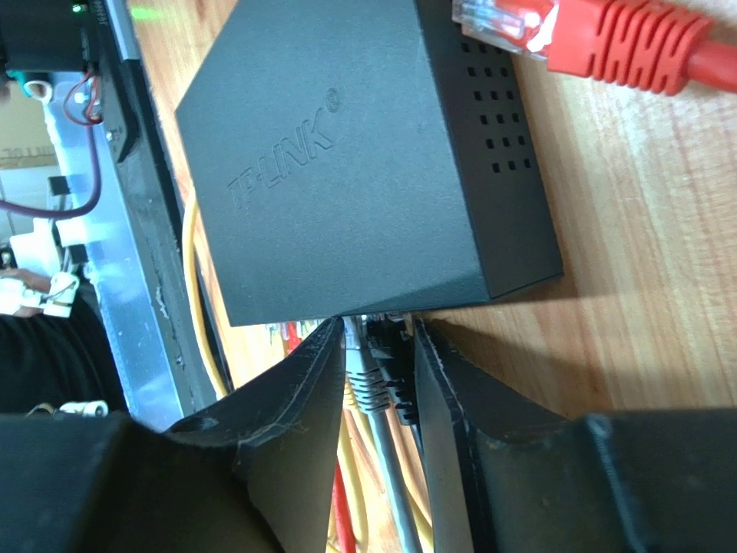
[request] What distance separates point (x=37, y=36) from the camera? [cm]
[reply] 35.9
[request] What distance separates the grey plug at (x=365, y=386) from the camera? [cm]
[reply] 14.4
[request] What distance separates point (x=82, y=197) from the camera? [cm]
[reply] 69.9
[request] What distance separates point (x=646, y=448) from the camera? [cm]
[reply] 3.2
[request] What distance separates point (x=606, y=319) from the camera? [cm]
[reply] 10.2
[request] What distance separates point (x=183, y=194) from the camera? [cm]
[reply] 33.0
